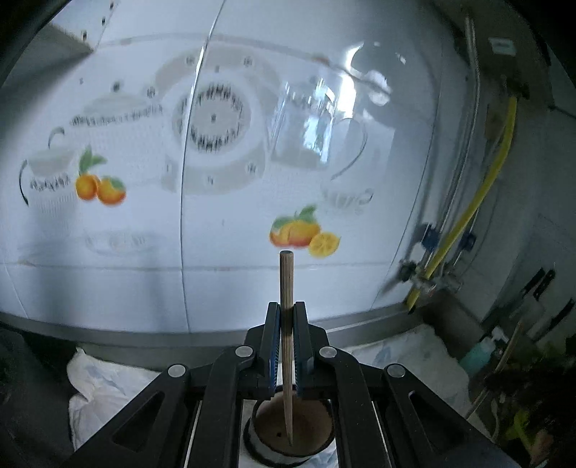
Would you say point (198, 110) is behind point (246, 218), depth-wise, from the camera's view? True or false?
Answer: false
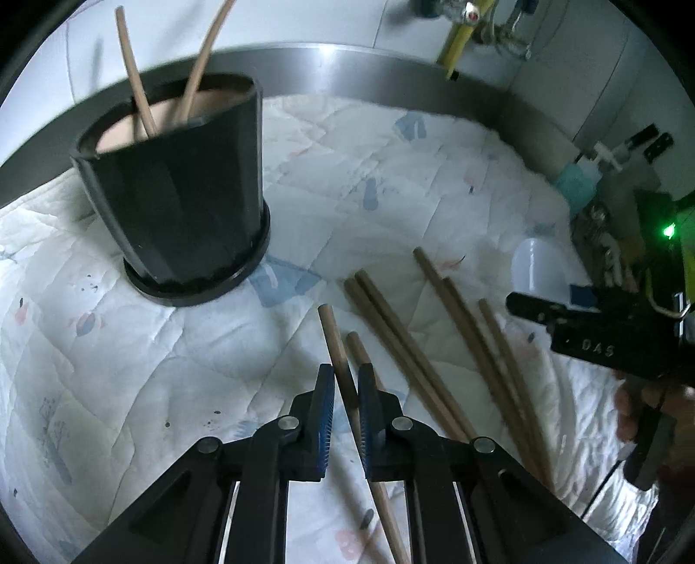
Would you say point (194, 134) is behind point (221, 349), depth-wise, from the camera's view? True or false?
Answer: false
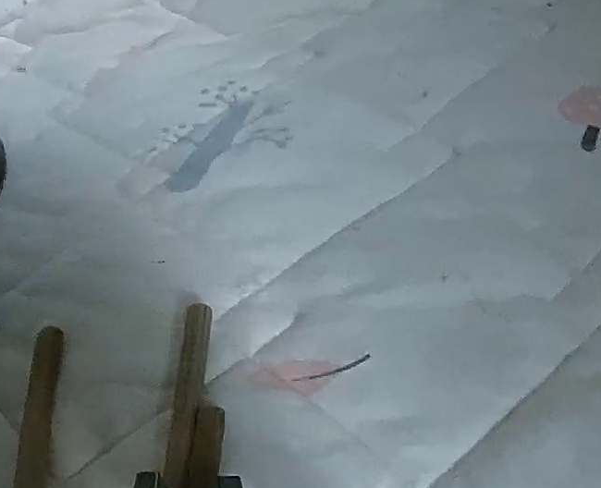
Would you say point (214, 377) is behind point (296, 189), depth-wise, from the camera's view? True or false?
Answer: false
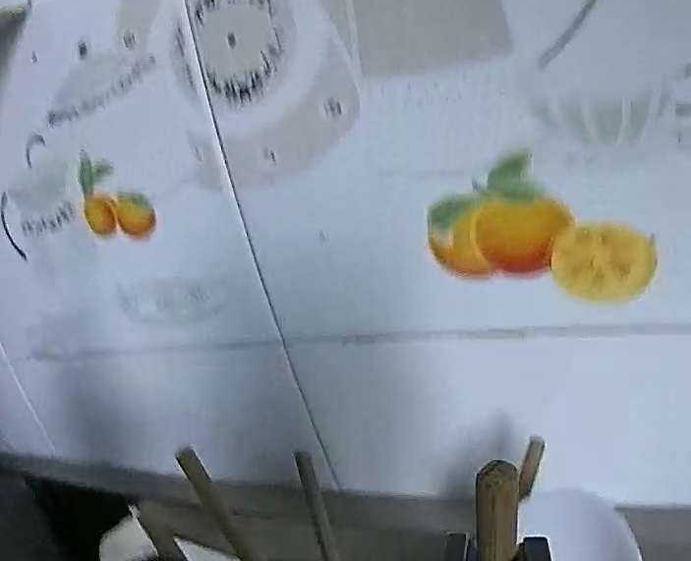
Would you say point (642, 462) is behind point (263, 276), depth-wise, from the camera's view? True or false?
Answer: false
